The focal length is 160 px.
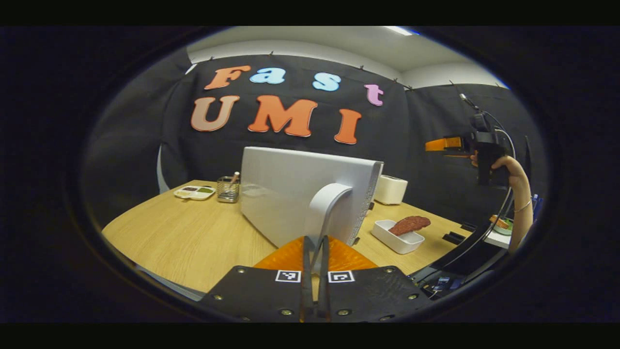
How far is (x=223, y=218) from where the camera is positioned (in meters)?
0.40

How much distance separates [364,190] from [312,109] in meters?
0.87

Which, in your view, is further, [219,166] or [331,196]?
[219,166]

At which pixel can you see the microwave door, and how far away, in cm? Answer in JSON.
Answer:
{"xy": [300, 191], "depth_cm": 19.6}

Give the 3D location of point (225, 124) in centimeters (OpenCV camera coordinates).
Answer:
(-50.0, -35.4, 77.2)

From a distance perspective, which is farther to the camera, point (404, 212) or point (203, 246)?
point (404, 212)

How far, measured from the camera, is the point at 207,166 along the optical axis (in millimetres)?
813

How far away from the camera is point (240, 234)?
0.34 meters

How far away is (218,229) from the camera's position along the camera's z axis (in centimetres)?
33.7

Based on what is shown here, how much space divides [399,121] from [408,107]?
0.28m

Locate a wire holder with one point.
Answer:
(227, 189)

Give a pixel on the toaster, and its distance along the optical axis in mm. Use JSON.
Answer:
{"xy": [390, 189], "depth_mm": 634}

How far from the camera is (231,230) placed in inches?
13.80

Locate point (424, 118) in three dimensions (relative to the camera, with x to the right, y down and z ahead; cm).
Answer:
(97.0, -57.3, 96.0)

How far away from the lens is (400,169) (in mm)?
1084

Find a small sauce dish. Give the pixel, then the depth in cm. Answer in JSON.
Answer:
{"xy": [194, 192], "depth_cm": 52.3}

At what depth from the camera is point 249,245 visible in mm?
302

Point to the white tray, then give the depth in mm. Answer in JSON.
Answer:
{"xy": [396, 237], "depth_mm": 297}

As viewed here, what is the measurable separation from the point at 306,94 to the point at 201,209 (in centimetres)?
88.9

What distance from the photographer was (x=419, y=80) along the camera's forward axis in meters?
1.05

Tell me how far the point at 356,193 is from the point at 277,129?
2.625 ft

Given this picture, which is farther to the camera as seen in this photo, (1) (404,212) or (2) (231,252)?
(1) (404,212)

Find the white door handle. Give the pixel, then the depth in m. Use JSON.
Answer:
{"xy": [325, 206], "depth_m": 0.129}
